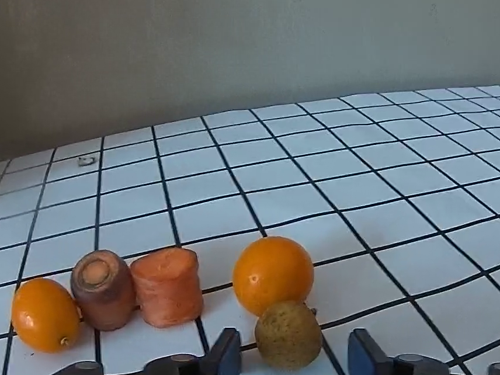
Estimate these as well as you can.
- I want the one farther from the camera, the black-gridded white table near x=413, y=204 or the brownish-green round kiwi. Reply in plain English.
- The farther one is the black-gridded white table.
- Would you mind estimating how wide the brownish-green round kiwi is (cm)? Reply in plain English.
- That'd be about 2.4 cm.
